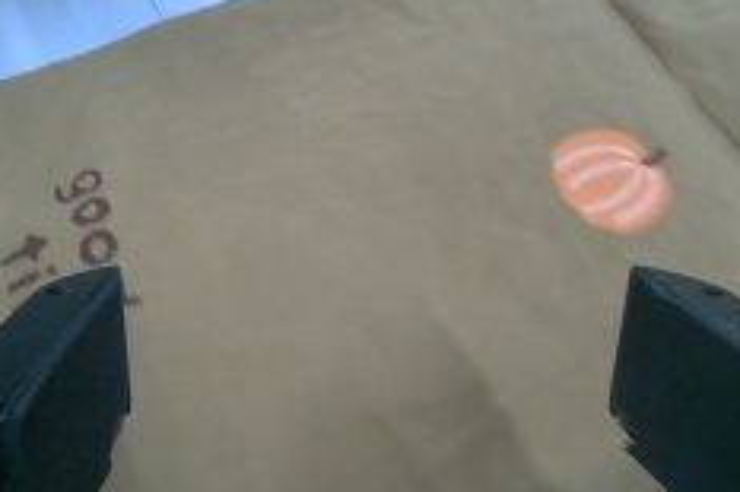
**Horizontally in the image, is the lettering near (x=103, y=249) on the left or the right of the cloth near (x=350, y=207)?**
left

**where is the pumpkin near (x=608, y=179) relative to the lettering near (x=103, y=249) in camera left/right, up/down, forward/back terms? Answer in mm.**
119 millimetres to the right; 16 millimetres up; 1 millimetre back

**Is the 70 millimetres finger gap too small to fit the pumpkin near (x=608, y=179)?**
no

